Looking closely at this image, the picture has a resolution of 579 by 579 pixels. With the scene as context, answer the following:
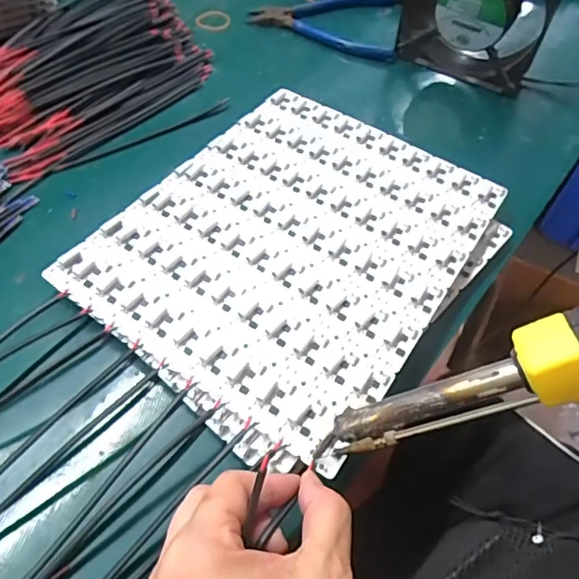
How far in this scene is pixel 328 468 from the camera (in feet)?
0.860

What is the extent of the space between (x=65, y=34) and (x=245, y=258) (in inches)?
11.01

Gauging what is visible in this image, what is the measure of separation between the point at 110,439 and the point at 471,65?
43.6 centimetres

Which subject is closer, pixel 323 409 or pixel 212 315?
pixel 323 409

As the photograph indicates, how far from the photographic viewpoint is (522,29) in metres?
0.527

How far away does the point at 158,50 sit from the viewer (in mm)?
468

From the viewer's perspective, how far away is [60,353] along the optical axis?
31.2 cm

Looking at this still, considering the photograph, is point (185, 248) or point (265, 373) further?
point (185, 248)

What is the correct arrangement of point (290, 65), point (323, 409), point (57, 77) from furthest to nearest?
1. point (290, 65)
2. point (57, 77)
3. point (323, 409)

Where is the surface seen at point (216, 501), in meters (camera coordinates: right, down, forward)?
(-0.029, 0.083, 0.208)

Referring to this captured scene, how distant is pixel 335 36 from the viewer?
504mm

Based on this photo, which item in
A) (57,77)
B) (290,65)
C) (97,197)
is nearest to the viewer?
(97,197)

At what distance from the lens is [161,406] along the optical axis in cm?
29.7

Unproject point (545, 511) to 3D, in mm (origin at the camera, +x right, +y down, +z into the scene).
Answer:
(187, 162, 388)

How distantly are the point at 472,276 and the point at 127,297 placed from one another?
0.728 ft

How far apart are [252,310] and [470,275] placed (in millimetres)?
150

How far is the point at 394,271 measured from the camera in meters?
0.330

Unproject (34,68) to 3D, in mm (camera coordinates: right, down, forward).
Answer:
(-204, -177, 415)

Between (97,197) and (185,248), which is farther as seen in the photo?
(97,197)

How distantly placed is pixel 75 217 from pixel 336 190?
0.607ft

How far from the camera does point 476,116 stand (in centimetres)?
46.2

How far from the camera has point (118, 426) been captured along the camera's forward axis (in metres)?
0.294

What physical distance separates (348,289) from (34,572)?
0.715ft
